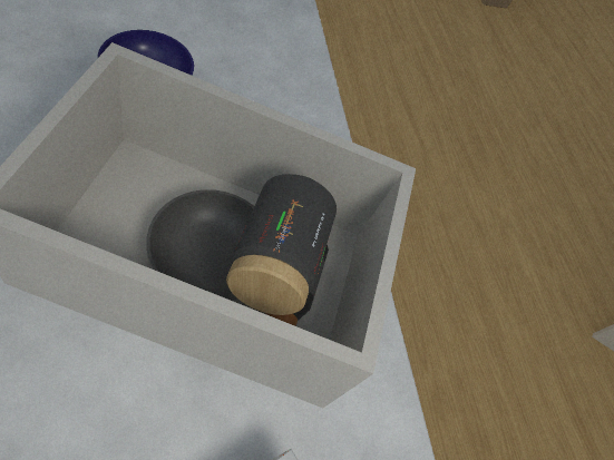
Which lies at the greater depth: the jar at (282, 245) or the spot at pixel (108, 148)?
The spot at pixel (108, 148).
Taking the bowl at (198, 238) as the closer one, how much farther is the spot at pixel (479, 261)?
98.6 cm.
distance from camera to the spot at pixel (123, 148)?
51.7 cm.
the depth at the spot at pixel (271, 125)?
44.4 cm.
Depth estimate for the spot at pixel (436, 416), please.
119.1 cm.
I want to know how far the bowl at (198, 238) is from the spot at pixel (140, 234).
5.6 cm.
